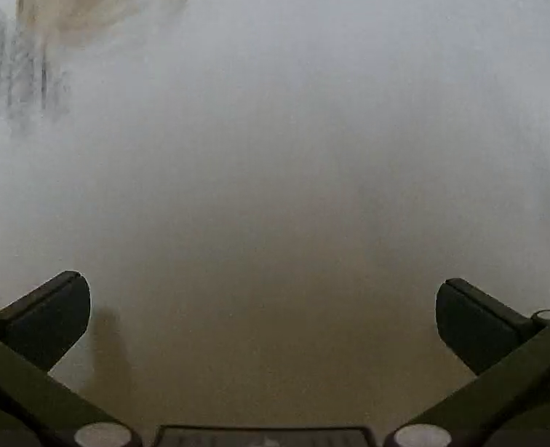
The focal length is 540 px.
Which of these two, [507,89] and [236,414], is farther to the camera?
[507,89]

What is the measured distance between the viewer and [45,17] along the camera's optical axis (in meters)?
0.205

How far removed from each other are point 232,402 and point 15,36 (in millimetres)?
170

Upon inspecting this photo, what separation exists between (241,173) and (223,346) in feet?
0.192

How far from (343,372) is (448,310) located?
0.164 feet

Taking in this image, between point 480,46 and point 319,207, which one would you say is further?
point 480,46

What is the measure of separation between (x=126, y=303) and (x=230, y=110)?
0.078m

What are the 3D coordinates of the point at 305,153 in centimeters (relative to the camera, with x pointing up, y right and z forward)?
(2.4, 1.1, 18.7)

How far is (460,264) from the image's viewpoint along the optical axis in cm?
17.6

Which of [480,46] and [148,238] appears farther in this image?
[480,46]

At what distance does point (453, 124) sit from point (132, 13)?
0.449 ft

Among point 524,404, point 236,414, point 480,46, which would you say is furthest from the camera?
point 480,46

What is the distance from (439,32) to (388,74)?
0.034 m

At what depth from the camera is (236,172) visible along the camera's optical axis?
0.184 metres

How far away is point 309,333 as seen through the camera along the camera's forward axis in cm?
16.7

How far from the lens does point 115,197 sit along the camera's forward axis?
0.179 m

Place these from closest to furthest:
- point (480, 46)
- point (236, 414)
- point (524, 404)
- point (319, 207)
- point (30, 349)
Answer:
point (524, 404) < point (30, 349) < point (236, 414) < point (319, 207) < point (480, 46)

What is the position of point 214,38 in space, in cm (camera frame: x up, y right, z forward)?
(7.2, -2.4, 20.3)

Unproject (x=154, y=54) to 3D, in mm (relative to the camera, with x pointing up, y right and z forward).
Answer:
(65, -47, 200)

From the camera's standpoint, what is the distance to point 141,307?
0.167 m

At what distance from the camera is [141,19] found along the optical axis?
20.6 centimetres

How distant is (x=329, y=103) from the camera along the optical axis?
0.195 m

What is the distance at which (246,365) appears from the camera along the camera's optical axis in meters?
0.163
